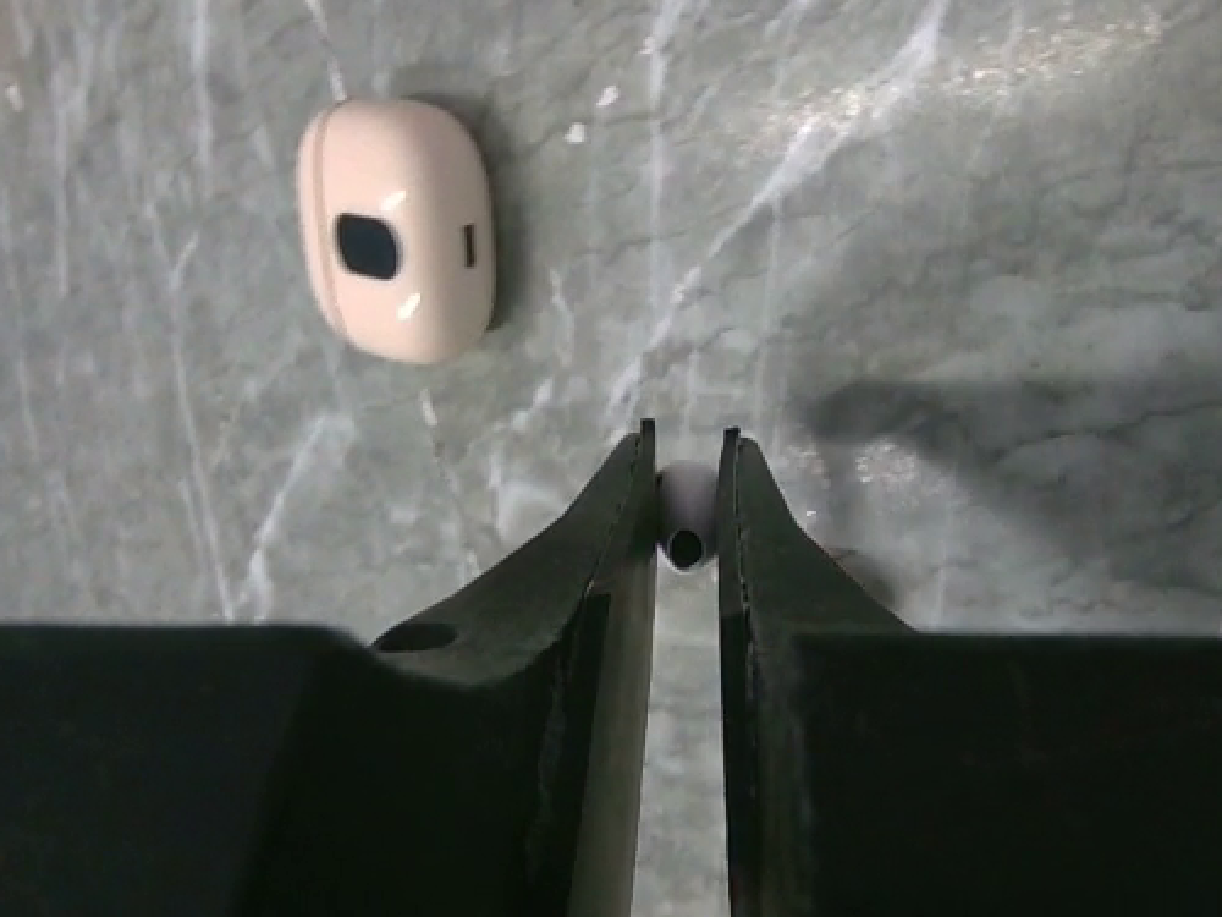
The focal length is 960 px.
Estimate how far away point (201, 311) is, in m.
0.282
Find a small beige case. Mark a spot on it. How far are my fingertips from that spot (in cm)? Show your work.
Where the fingertips would meet: at (692, 456), depth: about 14.9 cm
Small beige case: at (392, 172), depth: about 17.9 cm
Ahead = object depth - fingertip depth = 17.9 - 14.9 = 3.0 cm
Right of the fingertips: about -5.7 cm
Down from the fingertips: about -4.9 cm
Straight-line distance = sqrt(ahead^2 + right^2 + down^2) = sqrt(3.0^2 + (-5.7)^2 + (-4.9)^2) = 8.1 cm
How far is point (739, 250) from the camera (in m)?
0.164
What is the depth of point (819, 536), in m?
0.170
